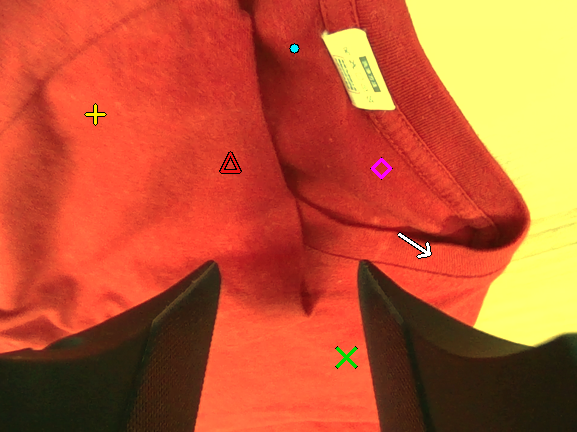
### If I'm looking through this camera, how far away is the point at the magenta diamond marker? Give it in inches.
The camera is 5.9 inches from the point at the magenta diamond marker.

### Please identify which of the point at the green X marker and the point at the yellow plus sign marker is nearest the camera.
The point at the yellow plus sign marker is nearer the lens.

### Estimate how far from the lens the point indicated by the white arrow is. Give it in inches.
Looks like 6.5 inches.

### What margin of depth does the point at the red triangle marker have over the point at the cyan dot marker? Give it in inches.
The point at the red triangle marker is farther by 0.9 inches.

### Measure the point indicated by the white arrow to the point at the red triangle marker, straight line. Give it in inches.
About 3.6 inches, straight-line.

